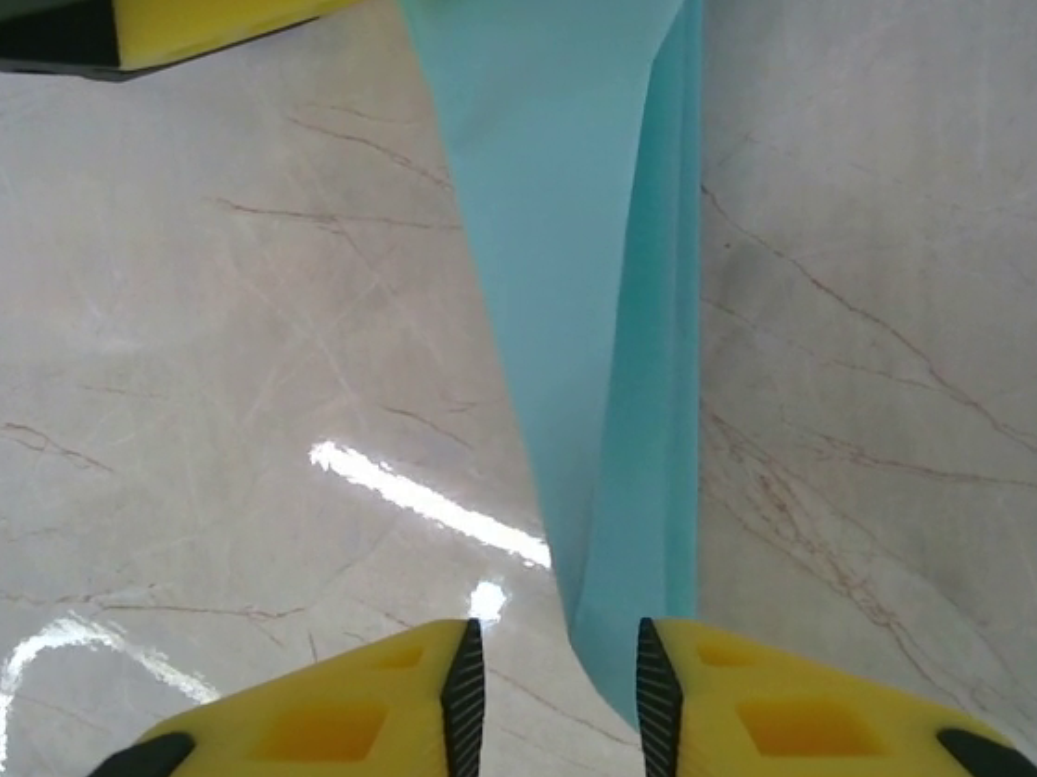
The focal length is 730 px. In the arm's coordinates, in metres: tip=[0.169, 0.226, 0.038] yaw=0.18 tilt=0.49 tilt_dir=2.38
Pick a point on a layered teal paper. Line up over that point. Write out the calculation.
Layered teal paper: pixel (559, 39)
Where the gripper would land: (608, 583)
Offset right in the image ≈ -0.007 m
Offset up in the image ≈ 0.087 m
Image right, in the arm's axes = (cos(yaw), sin(yaw)) = (cos(0.18), sin(0.18)) = (0.984, 0.179)
Image up, in the arm's axes = (-sin(yaw), cos(yaw)) = (-0.179, 0.984)
Move = offset right × image right + offset up × image up = -0.007 × (0.984, 0.179) + 0.087 × (-0.179, 0.984) = (-0.022, 0.084) m
New position = tip + move = (0.169, 0.226) + (-0.022, 0.084) = (0.147, 0.310) m
Distance to move = √((-0.022)² + 0.084²) = 0.087 m
Lined up before the move (within 0.02 m)? 0.087 ≥ 0.02, so no
